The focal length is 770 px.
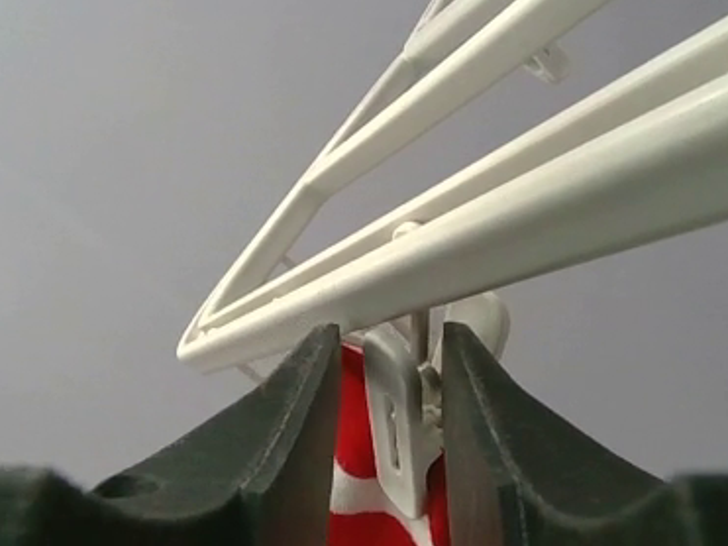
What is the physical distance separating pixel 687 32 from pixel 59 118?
1.700 feet

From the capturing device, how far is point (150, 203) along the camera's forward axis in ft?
2.239

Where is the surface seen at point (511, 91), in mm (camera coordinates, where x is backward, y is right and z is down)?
(-540, 105, -129)

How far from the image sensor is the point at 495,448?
8.6cm

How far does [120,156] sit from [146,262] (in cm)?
9.8

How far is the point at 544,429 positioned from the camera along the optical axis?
9.2 cm

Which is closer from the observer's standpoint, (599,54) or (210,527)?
(210,527)

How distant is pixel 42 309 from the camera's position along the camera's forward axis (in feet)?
2.567

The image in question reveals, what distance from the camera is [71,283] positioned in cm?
75.4

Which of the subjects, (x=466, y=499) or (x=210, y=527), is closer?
(x=210, y=527)

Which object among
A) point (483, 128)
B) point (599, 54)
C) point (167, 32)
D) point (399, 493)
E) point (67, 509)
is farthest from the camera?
point (167, 32)

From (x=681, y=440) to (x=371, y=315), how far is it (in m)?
0.513

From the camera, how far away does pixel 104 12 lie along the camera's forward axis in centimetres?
62.7

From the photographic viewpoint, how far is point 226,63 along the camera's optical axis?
60.5 centimetres

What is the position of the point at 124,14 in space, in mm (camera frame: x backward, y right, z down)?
(-621, -193, -208)

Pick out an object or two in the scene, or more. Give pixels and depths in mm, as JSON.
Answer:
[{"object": "white clip", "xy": [401, 423], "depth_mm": 163}]

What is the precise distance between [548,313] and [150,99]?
0.368 metres

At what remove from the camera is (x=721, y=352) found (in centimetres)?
55.0
